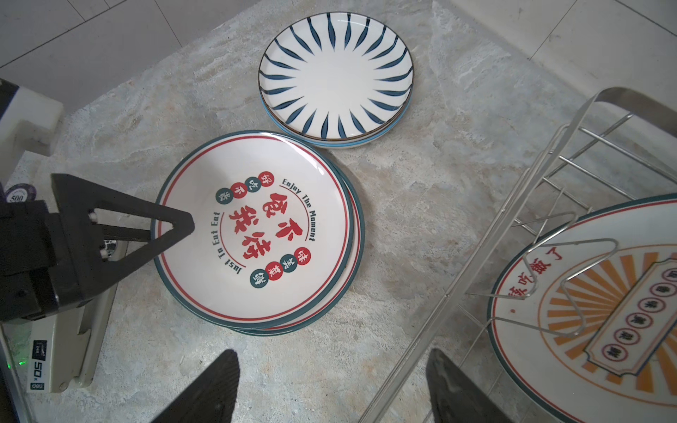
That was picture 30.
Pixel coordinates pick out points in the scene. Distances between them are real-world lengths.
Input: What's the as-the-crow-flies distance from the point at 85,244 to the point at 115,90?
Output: Approximately 34.3 cm.
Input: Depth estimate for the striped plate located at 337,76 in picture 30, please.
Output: Approximately 32.3 cm.
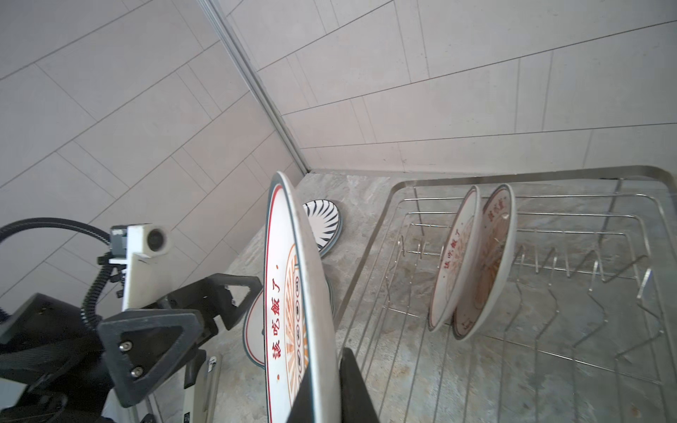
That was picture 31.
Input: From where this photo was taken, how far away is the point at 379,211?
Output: Approximately 57.1 cm.
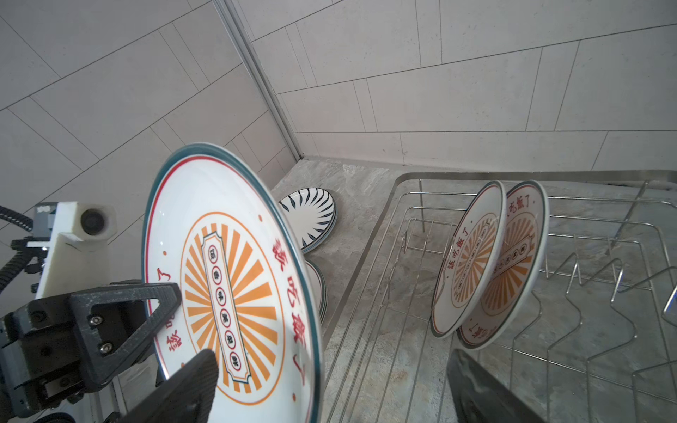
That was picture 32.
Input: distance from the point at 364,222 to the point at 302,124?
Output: Approximately 41.9 cm.
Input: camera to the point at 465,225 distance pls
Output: Approximately 33.7 cm.
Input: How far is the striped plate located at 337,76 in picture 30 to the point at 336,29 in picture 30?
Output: Approximately 8.1 cm.
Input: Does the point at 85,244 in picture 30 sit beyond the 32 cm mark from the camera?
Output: No.
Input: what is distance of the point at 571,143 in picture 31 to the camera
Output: Approximately 39.8 cm.
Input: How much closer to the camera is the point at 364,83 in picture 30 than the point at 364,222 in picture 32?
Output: 20.2 cm.
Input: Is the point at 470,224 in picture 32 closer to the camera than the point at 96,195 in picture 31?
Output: Yes.
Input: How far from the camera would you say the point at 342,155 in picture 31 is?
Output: Approximately 75.7 cm.
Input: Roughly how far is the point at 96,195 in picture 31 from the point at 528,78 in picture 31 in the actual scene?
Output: Approximately 87.3 cm.
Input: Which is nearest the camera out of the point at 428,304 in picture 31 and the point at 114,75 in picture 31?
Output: The point at 428,304 in picture 31.
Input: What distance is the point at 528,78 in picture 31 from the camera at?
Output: Approximately 37.2 cm.
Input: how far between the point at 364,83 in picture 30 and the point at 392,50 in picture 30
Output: Approximately 6.3 cm.
